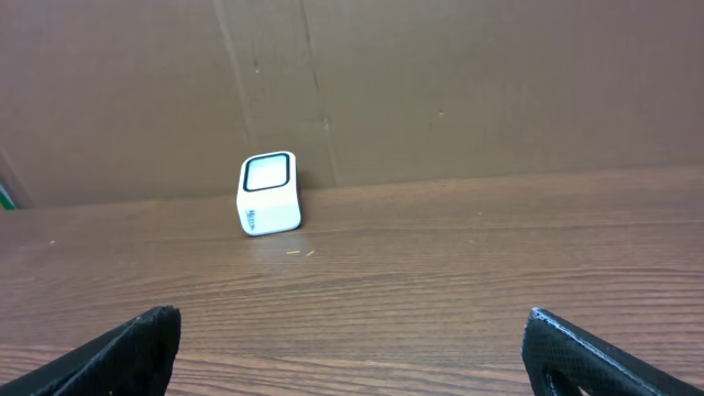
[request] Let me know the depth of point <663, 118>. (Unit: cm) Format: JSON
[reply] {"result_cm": 51.9}
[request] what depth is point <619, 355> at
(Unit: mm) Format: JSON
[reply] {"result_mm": 66}
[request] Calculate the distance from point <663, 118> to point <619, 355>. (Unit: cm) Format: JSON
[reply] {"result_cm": 63.0}
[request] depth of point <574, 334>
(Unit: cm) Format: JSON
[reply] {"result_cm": 7.5}
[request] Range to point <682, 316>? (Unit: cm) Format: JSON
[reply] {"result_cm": 30.1}
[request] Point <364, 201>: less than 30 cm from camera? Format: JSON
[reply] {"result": false}
